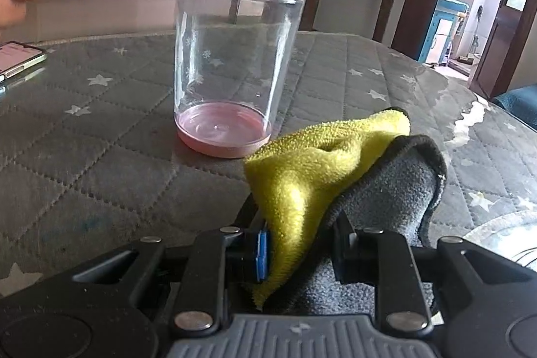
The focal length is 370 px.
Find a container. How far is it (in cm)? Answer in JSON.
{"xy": [233, 38], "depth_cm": 19.9}
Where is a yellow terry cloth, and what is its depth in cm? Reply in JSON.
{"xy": [301, 171], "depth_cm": 13.3}
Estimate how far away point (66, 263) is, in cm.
14.4
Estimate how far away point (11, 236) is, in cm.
14.4
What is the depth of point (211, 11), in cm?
19.1
